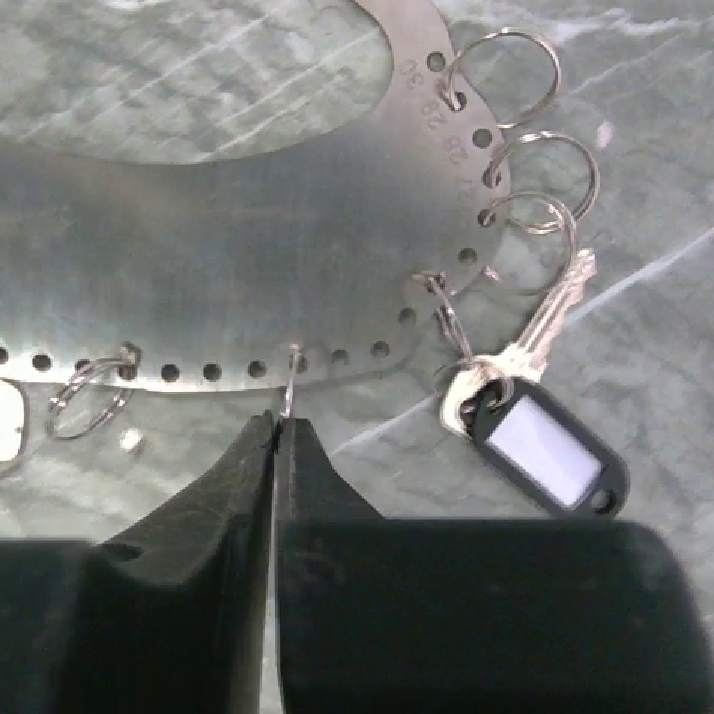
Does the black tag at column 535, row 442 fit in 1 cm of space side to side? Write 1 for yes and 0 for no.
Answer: 0
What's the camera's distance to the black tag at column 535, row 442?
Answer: Approximately 159 mm.
